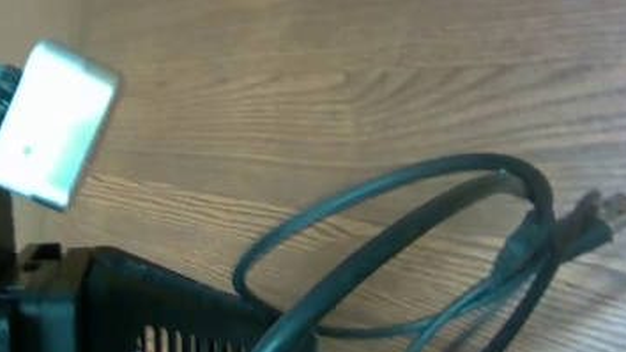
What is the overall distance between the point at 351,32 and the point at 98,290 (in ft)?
1.34

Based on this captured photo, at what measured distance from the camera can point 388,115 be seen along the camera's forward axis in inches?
18.74

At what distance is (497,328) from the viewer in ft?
1.27

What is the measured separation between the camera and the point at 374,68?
49.5 cm

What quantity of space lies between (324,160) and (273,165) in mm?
57

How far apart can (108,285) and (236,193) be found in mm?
407

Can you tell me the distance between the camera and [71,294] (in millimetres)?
136

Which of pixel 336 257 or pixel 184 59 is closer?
pixel 336 257

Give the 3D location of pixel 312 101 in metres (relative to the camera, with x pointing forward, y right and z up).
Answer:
(0.527, -0.003, 0.065)

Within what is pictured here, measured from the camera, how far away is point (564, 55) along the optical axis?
409 mm

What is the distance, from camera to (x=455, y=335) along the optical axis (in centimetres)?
40.2

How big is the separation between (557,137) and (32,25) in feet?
2.25

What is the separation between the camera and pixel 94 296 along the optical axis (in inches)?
5.88

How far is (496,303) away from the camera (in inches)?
15.29

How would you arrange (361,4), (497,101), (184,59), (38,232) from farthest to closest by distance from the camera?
(38,232), (184,59), (361,4), (497,101)

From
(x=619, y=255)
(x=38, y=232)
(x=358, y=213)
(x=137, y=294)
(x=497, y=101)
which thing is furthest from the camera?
(x=38, y=232)

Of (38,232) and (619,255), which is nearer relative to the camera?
(619,255)

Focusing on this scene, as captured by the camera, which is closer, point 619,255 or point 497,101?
point 619,255

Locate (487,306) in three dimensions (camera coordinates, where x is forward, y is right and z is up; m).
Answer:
(0.395, 0.113, -0.087)

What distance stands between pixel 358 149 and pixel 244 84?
161 millimetres

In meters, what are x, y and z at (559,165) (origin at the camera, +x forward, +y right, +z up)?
(0.393, 0.153, 0.005)

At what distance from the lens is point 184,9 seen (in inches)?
26.67

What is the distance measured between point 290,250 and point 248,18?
0.25m
